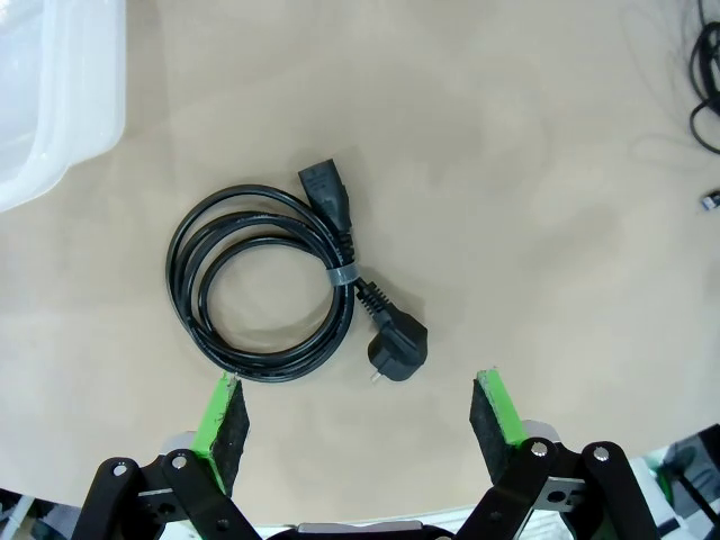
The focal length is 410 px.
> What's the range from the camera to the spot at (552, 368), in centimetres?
31.9
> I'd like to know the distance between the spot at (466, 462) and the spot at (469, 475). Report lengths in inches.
0.7
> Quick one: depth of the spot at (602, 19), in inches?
9.2
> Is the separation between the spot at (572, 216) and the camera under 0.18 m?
no
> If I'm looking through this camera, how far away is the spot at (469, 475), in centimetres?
34.9
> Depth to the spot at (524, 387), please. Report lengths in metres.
0.322
